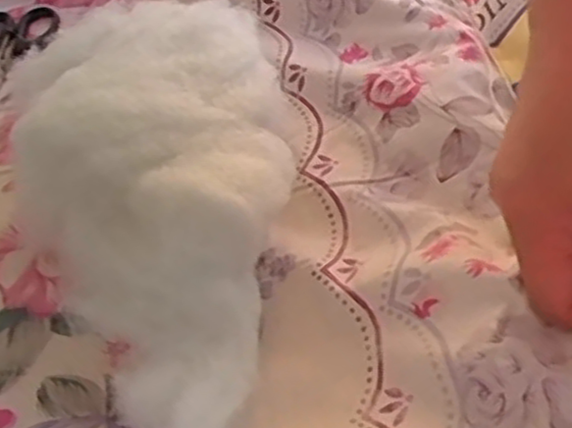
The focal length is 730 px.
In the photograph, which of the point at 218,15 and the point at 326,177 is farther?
the point at 218,15

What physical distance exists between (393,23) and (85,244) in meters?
0.236

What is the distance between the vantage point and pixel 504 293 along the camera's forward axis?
0.295m

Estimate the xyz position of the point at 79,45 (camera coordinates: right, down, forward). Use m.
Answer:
(-0.115, -0.094, 0.404)

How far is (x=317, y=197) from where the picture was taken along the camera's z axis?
38.7 centimetres

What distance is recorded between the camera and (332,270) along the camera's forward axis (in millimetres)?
345

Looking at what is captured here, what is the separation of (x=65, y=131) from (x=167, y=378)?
12.9cm

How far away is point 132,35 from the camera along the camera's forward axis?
1.355ft

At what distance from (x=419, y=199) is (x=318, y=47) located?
14.4cm

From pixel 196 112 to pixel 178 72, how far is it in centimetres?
3.9

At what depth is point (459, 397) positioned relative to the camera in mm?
284

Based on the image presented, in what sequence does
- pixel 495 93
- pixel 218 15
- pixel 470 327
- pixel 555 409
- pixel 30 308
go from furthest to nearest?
pixel 218 15
pixel 495 93
pixel 30 308
pixel 470 327
pixel 555 409

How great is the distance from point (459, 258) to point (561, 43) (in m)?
0.101

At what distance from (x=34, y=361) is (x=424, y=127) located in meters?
0.229

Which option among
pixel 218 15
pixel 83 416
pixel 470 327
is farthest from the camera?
pixel 218 15

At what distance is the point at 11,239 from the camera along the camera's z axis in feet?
1.318

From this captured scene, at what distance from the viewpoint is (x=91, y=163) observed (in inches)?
13.25

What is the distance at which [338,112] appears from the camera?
427 mm

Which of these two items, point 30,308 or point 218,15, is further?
point 218,15

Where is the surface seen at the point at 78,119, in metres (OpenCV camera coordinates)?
(-0.098, -0.045, 0.342)

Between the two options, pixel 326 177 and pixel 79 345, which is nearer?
pixel 79 345

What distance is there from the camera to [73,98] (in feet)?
1.163

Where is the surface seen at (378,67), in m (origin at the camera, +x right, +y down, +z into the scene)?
(0.055, -0.087, 0.429)
